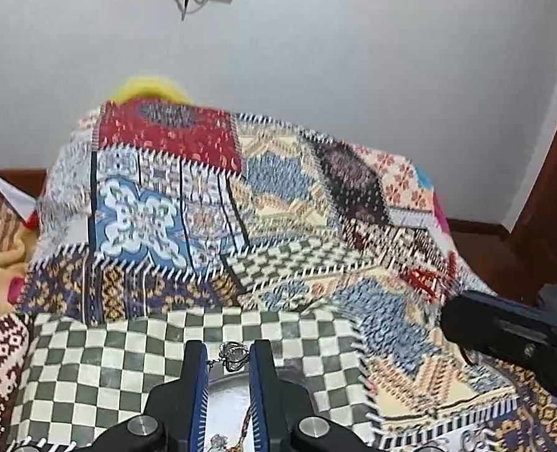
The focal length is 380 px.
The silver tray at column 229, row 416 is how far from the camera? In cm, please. 21.5 cm
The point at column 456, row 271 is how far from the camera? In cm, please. 64.7 cm
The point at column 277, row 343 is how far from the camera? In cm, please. 27.8 cm
